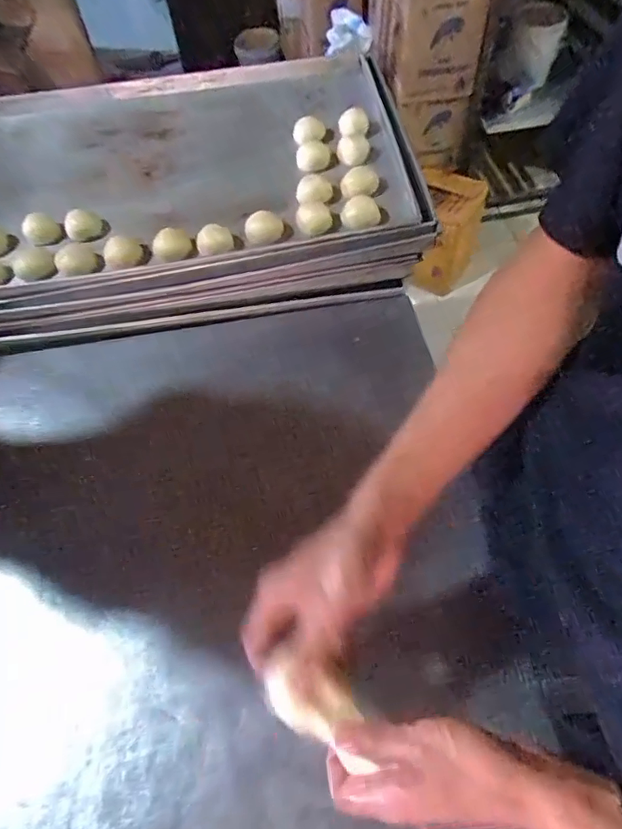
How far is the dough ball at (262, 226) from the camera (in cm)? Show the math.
Opposite edges: (244, 228), (285, 228)
True size ≈ 5.4 cm
Size in the image = 285 − 244 = 41 px
Focal length ≈ 520 px
Distance from the camera = focal length × true size ÷ size in the image = 520 × 5.4 ÷ 41 = 68.5 cm
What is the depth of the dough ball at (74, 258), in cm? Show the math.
Opposite edges: (54, 260), (100, 260)
True size ≈ 6.1 cm
Size in the image = 100 − 54 = 46 px
Distance from the camera = focal length × true size ÷ size in the image = 520 × 6.1 ÷ 46 = 69.0 cm
